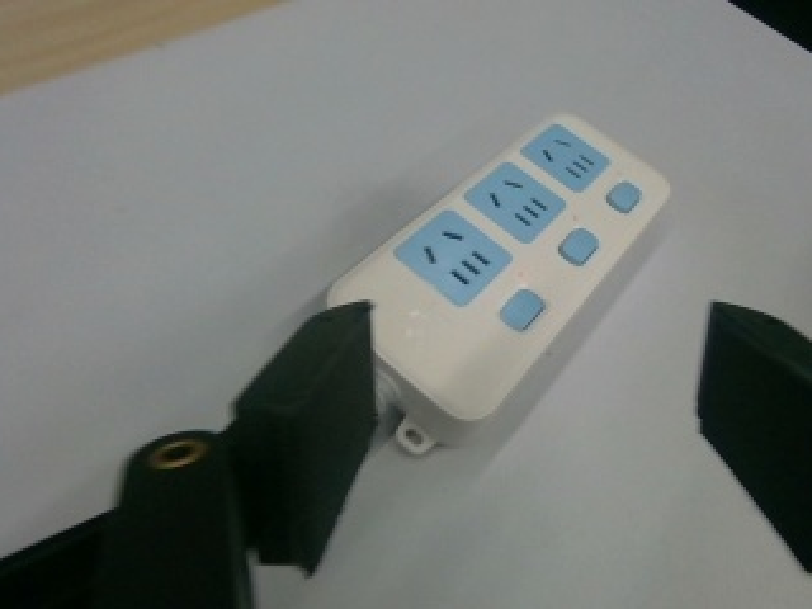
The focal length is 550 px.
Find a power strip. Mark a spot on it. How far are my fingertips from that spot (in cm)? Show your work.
Where the fingertips would meet: pixel (536, 341), depth ≈ 11.4 cm
Power strip: pixel (480, 282), depth ≈ 20.6 cm
Forward = object depth − fingertip depth = 20.6 − 11.4 = 9.2 cm
Right of the fingertips ≈ -1.3 cm
Down from the fingertips ≈ -1.6 cm
Total distance = √(forward² + right² + down²) = √(9.2² + (-1.3)² + (-1.6)²) = 9.4 cm
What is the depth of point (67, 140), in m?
0.229
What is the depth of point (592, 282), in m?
0.220
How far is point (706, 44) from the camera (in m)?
0.402
